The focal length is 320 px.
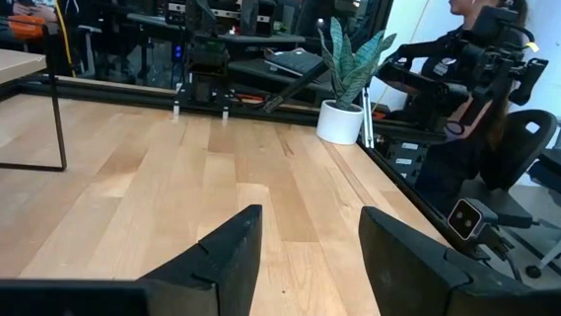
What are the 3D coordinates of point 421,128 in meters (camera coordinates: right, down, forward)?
(0.374, -0.077, 0.843)

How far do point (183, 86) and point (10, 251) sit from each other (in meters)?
0.529

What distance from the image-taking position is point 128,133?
56.9 cm

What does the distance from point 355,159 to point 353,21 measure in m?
0.323

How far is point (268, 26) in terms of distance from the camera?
23.09 inches

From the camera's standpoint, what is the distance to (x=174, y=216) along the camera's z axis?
0.372 meters

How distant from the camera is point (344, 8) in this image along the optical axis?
0.715 metres

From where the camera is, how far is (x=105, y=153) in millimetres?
485

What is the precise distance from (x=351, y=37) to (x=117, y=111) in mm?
532

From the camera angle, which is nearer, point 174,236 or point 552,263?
point 174,236

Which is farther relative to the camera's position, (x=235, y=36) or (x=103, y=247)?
(x=235, y=36)

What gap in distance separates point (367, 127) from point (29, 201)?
62.0 cm

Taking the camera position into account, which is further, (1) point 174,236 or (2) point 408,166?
(2) point 408,166

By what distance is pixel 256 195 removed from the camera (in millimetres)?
448

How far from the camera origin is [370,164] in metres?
0.622

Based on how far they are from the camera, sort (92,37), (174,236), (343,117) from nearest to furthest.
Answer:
(174,236)
(343,117)
(92,37)

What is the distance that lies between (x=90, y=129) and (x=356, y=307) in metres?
0.515

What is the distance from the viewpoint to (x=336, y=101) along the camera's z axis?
2.369 ft

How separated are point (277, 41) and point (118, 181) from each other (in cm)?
38.5

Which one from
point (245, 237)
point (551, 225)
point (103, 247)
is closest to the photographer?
point (245, 237)

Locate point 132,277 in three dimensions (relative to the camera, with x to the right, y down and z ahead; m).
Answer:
(-0.132, 0.107, 0.281)

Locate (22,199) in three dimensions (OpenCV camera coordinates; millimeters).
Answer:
(-286, 46, 352)

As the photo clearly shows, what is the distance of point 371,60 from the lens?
67.5 centimetres
